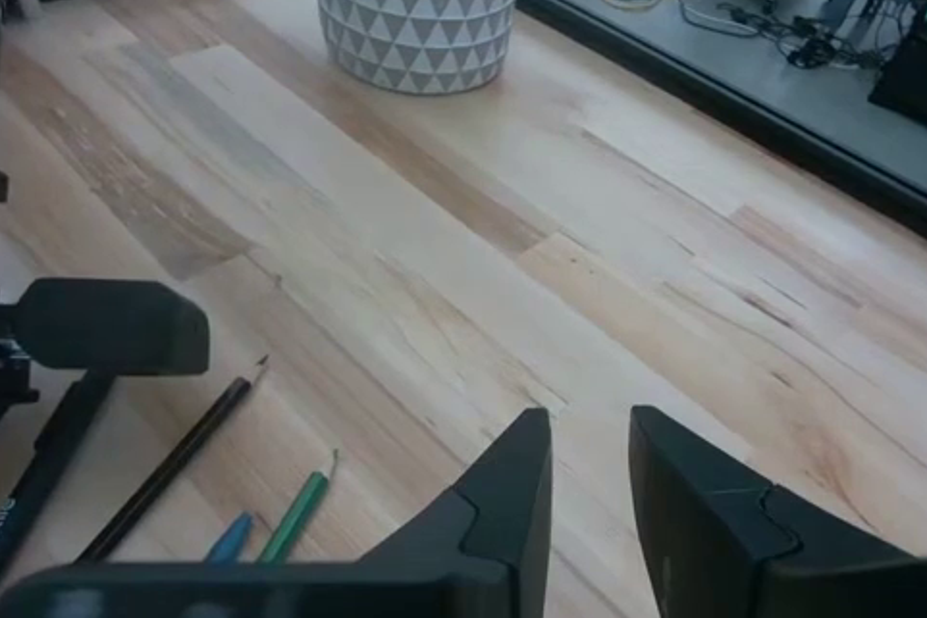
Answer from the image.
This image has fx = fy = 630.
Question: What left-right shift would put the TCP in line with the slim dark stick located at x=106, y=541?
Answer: Left by 5.9 in.

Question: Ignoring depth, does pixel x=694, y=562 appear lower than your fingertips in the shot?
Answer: Yes.

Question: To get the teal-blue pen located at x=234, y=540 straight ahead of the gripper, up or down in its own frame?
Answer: Down.

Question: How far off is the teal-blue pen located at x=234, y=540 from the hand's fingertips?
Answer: About 6.4 in.

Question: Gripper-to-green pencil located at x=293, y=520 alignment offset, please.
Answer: Left by 3.7 in, then down by 3.4 in.

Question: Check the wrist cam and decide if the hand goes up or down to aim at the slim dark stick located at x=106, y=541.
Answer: Down.

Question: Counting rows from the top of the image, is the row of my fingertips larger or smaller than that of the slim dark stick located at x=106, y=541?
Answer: Smaller.

